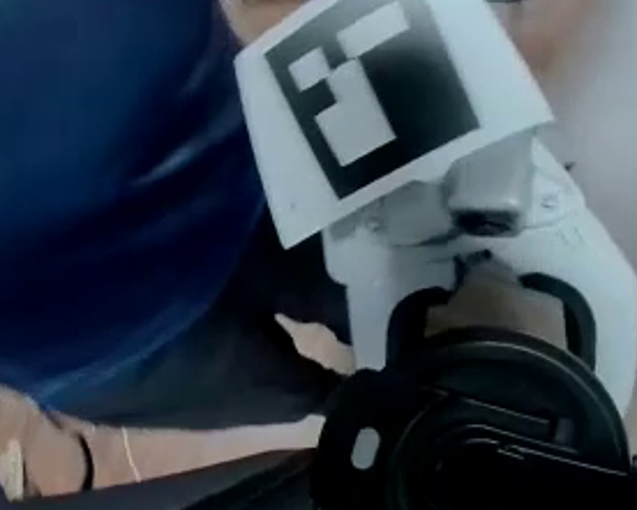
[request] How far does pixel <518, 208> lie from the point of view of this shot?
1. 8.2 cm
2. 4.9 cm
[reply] 1
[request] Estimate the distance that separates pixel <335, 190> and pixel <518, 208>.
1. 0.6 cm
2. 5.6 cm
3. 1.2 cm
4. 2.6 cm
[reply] 2
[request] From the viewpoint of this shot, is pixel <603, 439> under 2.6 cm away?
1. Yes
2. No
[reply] 2
